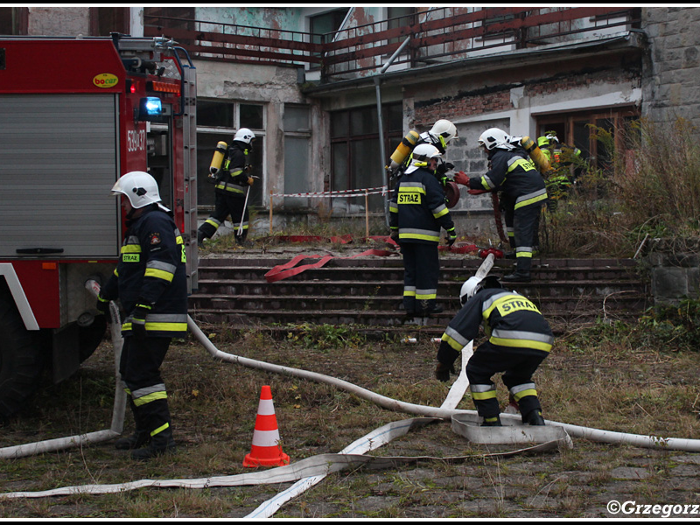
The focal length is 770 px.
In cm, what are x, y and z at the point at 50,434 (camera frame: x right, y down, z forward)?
(-218, 125, 555)

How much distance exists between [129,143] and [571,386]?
13.3 ft

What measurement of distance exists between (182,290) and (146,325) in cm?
35

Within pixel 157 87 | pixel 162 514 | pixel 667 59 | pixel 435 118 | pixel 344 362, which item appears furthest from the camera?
pixel 435 118

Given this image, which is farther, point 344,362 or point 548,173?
point 548,173

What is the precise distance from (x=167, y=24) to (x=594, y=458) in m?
17.3

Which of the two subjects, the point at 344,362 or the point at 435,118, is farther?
the point at 435,118

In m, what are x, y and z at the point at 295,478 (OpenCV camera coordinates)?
(-0.31, 1.22, 4.34)

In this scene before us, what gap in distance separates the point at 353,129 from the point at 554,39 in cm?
561

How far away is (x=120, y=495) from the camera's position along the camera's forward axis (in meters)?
4.10

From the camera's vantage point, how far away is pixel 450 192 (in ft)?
31.8

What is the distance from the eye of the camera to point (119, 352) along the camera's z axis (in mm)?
5380

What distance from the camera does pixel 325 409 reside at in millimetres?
6022

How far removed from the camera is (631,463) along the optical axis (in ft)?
14.9

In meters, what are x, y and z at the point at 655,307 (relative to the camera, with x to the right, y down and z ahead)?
(3.41, 0.50, 8.59)

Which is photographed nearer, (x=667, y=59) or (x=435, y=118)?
(x=667, y=59)

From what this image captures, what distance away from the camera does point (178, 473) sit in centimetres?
461

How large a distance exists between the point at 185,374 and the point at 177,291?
207 cm

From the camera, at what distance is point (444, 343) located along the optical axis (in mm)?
5168

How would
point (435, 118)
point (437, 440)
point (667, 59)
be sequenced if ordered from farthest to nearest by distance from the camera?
point (435, 118) → point (667, 59) → point (437, 440)

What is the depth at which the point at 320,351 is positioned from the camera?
8.33 m

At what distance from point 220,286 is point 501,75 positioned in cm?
834

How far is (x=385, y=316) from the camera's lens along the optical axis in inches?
354
